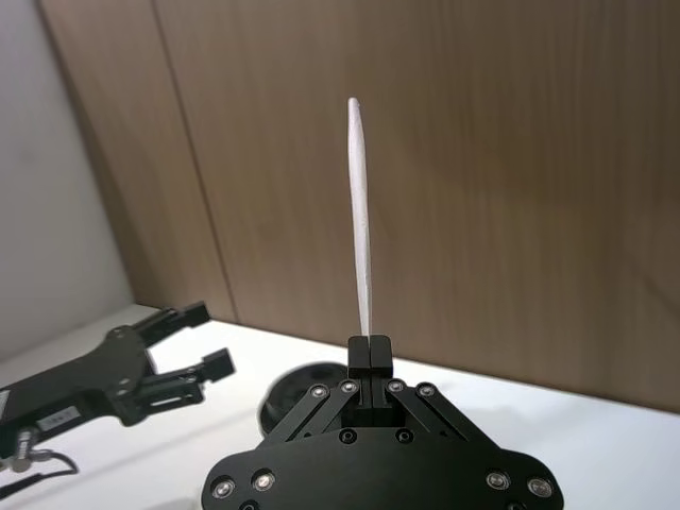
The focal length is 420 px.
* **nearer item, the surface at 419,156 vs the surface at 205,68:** The surface at 419,156.
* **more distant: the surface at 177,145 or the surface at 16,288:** The surface at 16,288.
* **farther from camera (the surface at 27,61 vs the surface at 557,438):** The surface at 27,61.
